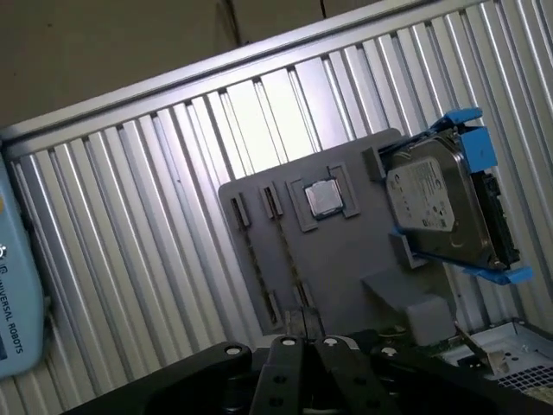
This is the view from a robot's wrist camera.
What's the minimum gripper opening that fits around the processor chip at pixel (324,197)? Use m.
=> Roughly 0.03 m.
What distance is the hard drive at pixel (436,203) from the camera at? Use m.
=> Roughly 0.27 m.
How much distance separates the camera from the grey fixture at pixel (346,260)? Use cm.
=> Roughly 36 cm.
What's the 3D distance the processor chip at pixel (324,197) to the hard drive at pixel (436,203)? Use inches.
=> Roughly 5 in.
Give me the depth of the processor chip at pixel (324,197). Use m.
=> Roughly 0.35 m.
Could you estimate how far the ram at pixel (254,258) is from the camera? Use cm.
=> Roughly 36 cm.
